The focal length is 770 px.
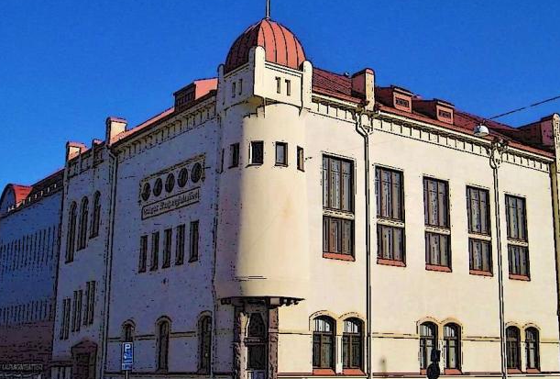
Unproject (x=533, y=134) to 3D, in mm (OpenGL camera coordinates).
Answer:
(13068, 2827, -38787)

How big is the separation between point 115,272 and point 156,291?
4.45 meters

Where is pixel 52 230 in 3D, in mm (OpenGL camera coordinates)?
(-13240, -2393, -45433)

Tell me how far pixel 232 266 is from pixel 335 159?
235 inches

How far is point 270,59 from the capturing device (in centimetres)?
2785

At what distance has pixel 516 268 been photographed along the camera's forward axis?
3497cm

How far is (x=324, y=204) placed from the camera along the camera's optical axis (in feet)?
93.5

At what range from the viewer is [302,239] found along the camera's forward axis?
1064 inches

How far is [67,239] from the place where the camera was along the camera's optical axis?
140ft

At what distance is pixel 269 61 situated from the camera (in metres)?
27.5

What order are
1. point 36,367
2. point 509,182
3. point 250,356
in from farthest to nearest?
point 36,367, point 509,182, point 250,356

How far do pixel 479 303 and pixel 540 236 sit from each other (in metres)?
5.73

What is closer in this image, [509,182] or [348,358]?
[348,358]

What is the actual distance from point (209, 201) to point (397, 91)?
9557 mm

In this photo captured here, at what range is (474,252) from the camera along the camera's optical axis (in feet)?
109

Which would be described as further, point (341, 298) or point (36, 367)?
point (36, 367)

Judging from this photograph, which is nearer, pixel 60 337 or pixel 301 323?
pixel 301 323

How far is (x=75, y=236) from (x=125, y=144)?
25.0 ft

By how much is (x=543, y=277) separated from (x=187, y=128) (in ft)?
59.0

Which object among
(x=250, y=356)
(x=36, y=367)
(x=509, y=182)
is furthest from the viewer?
(x=36, y=367)

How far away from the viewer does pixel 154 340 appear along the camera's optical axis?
31.4 metres

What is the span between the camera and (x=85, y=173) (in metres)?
41.3

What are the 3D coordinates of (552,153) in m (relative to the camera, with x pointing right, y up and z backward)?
(13.51, 1.77, -37.39)
